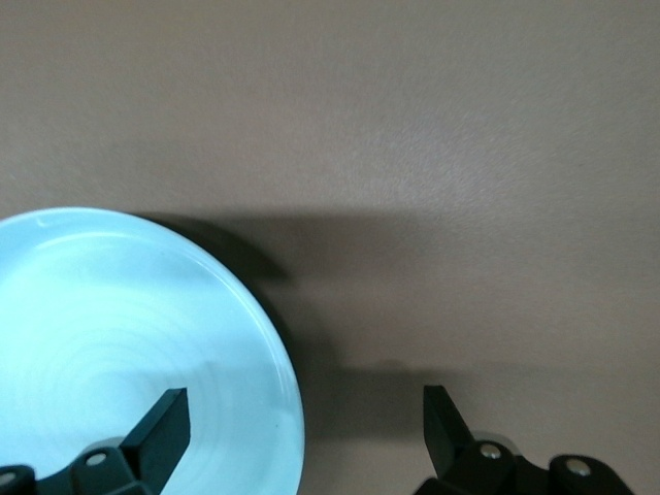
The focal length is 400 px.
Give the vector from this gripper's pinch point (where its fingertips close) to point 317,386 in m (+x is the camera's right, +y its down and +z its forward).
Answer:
(0.004, 0.003, 0.017)

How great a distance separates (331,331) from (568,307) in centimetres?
10.2

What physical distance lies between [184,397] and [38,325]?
0.092 meters

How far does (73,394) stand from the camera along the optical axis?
0.608ft

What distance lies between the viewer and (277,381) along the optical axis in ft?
0.573

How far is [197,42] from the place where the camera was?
16.8 centimetres

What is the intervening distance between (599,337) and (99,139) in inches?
9.23

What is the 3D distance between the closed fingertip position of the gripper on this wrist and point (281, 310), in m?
0.037

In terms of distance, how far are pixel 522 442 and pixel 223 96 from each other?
0.201m

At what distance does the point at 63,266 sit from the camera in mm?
179

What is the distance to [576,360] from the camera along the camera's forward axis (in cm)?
17.1

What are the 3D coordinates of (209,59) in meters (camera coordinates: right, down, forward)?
(-0.052, -0.081, 0.169)

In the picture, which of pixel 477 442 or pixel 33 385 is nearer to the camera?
pixel 477 442

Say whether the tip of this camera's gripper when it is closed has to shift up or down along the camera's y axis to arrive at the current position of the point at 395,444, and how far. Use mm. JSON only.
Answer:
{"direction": "down", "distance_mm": 29}

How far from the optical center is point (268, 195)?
173 millimetres

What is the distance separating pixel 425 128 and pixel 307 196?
2.23 inches

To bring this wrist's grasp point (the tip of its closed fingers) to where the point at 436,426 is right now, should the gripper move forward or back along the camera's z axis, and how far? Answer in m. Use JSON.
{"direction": "back", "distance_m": 0.035}

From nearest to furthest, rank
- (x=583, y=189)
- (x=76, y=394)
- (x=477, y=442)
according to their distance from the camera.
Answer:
(x=477, y=442) → (x=583, y=189) → (x=76, y=394)

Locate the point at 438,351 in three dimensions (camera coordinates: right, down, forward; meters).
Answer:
(0.047, 0.045, 0.175)

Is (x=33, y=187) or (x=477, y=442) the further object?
(x=33, y=187)

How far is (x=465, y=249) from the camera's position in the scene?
0.555ft

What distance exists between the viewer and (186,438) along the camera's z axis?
147 mm

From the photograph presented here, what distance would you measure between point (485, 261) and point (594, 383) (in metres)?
0.072

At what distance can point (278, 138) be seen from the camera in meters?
0.170

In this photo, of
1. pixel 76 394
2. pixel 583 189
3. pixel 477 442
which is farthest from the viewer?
pixel 76 394

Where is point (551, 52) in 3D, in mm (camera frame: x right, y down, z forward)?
(88, -79, 159)

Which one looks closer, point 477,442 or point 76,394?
point 477,442
